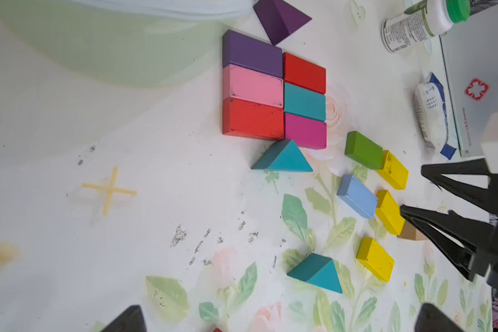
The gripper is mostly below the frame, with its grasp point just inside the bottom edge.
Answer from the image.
Image up/down needed from the gripper axis for the white bottle near (431,14): up
left/right shift for the white bottle near (431,14) (inches; positive means right): 7.8
end effector approach offset of the white packet near (429,110) (inches): 14.9
jaw tips to the white bottle near (431,14) forward along the approach axis (inches): 13.9
sideways offset of the white packet near (429,110) from fingertips (inches; positive means right): 9.4
